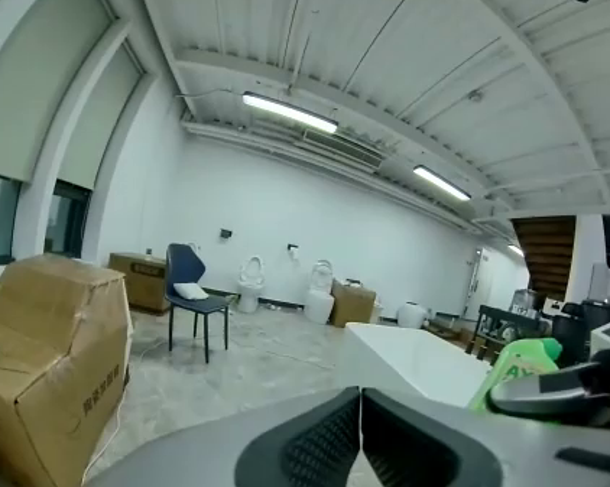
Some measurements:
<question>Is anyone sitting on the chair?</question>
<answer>No, nobody is sitting on the chair.</answer>
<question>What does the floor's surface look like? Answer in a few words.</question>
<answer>Grey with a marbled pattern</answer>
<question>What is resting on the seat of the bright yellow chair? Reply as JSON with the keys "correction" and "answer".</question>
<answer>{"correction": "The chair is dark blue, not bright yellow.", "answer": "a white item that looks like a cushion or cloth"}</answer>
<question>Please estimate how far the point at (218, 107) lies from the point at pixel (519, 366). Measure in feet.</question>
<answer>The distance separating the point at (218, 107) and the point at pixel (519, 366) is roughly 14.5 ft.</answer>
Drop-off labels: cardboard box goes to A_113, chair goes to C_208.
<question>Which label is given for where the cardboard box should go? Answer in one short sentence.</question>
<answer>The cardboard box should go to A_113.</answer>
